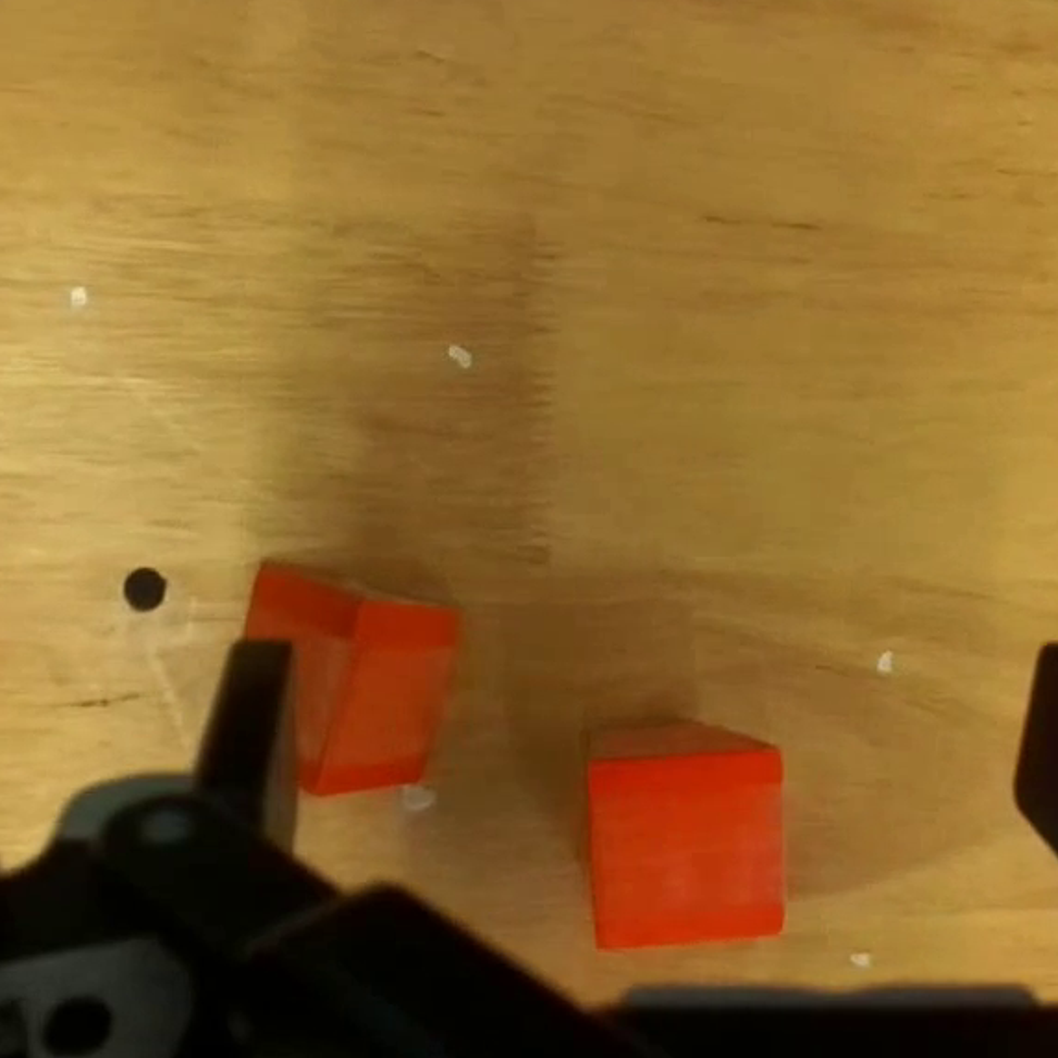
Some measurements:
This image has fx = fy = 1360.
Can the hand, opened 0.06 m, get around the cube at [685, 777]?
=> Yes
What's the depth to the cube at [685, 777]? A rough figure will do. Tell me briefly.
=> The cube at [685, 777] lies at roughly 0.27 m from the camera.
